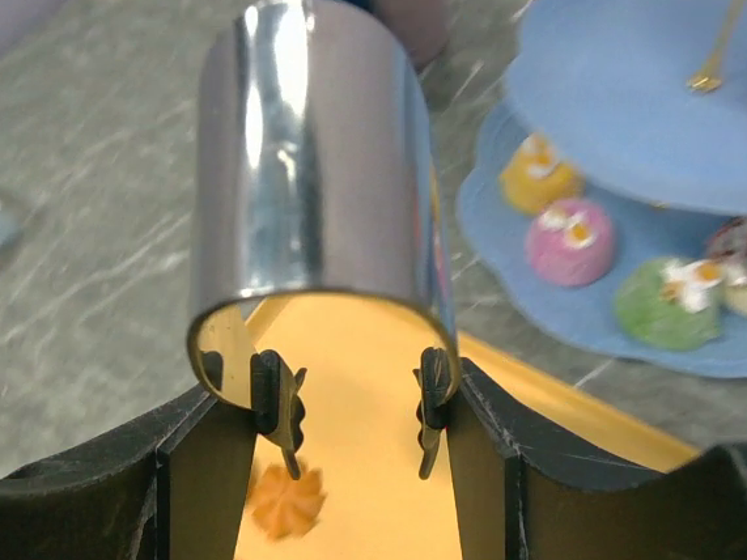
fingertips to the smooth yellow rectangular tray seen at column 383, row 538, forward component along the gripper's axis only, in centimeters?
That'd be 1.7 cm.
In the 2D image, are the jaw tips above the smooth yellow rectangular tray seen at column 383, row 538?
Yes.
